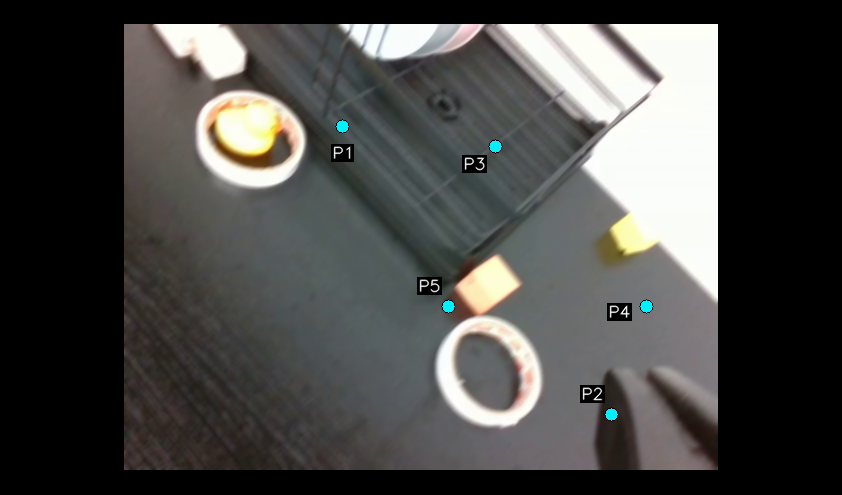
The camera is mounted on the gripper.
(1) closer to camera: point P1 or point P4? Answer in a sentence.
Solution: Point P1 is nearer.
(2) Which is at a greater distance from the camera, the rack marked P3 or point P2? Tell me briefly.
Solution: Farther: the rack marked P3
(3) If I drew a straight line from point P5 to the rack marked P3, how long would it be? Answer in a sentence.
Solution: The distance is about 201 millimeters.
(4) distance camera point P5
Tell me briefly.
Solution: Close to 528 millimeters.
